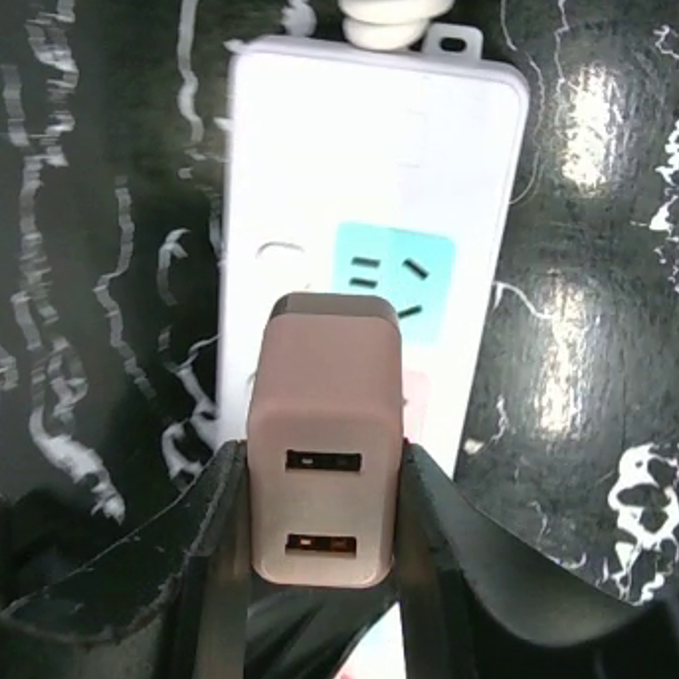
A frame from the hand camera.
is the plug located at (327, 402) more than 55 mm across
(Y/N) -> N
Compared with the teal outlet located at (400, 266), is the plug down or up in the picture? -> down
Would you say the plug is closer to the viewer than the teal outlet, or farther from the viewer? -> closer
